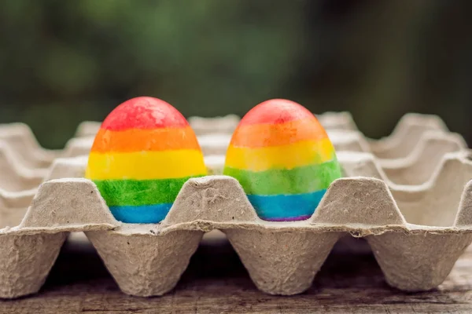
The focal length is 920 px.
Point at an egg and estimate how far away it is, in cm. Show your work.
Pixel: (144, 159)
Edge pixels: (127, 222), (160, 100)
Apparent size = sqrt((160 - 127)^2 + (222 - 100)^2) = 126 px
Actual size: about 4.7 cm
Distance from the camera = focal length * actual size / apparent size = 920 * 4.7 / 126 = 34.3 cm
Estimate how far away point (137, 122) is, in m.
0.34
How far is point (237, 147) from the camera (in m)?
0.35
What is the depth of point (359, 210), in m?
0.33
